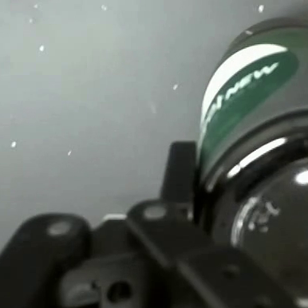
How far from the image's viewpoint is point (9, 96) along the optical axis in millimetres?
321

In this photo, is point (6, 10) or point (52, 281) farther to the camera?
point (6, 10)

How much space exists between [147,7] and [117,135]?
0.070 meters

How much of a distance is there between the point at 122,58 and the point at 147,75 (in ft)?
0.051

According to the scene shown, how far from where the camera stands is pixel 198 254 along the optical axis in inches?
3.98

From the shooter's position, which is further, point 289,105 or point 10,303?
point 289,105

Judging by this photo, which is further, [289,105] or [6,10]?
[6,10]

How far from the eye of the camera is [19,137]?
0.328 metres

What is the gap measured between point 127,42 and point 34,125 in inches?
2.73

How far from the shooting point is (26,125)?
0.325 meters

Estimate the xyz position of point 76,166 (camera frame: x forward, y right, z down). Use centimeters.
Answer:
(32.8, -4.2, 0.6)

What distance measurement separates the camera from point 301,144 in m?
0.135

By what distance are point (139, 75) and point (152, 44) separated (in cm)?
1.8

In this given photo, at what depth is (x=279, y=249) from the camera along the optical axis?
14.3cm

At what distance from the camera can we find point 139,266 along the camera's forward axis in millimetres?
118

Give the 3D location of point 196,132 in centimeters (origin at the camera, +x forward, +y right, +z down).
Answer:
(31.0, 2.3, -1.1)

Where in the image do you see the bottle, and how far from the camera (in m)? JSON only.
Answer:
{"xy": [306, 74], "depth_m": 0.163}

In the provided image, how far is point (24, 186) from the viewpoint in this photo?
337 millimetres
